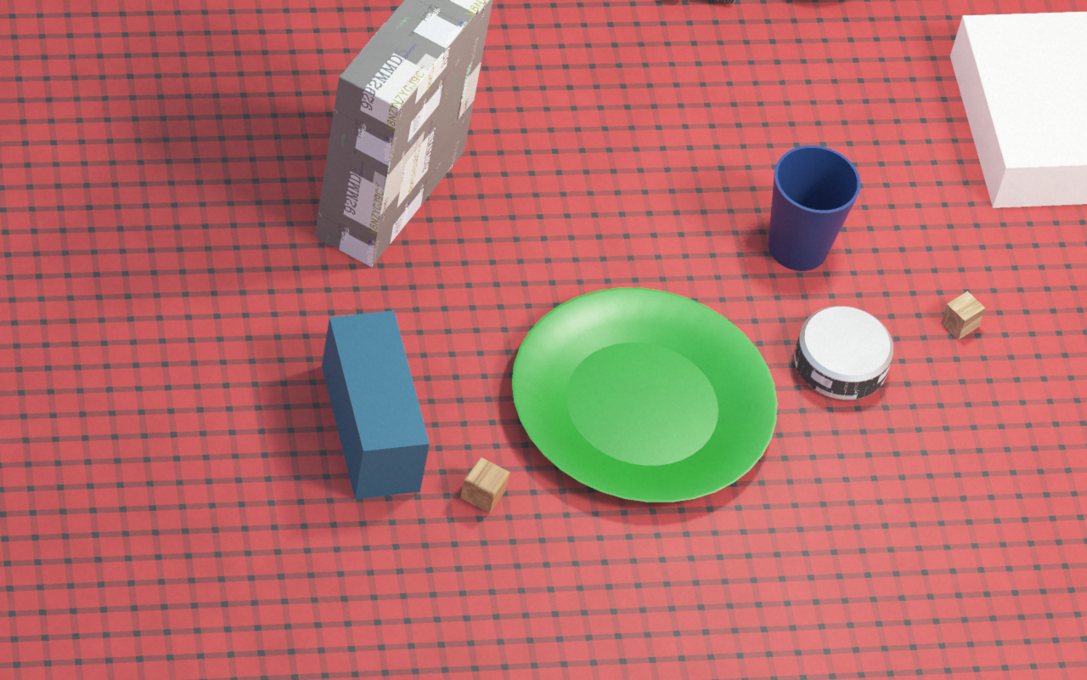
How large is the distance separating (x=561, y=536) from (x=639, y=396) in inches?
6.70

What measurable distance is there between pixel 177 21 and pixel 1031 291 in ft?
2.704

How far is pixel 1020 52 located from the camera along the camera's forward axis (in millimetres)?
4273

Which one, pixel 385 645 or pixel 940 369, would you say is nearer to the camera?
pixel 385 645

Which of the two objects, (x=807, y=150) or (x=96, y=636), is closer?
(x=96, y=636)

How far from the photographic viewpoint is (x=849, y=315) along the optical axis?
408.2cm

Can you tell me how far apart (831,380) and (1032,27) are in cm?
46.1

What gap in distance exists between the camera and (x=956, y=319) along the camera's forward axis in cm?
411.4

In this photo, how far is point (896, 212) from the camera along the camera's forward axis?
4.210 metres

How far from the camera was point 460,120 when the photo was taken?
4.118 meters

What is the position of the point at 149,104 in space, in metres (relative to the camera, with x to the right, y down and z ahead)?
(-0.358, -0.214, 4.167)

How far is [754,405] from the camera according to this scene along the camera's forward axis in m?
4.031

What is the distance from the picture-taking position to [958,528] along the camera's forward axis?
13.113ft

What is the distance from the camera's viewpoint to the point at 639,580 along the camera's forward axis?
3916mm

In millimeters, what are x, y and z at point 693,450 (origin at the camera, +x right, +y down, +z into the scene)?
(131, 96, 4005)

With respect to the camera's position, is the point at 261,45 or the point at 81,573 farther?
the point at 261,45

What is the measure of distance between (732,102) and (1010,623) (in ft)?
2.001
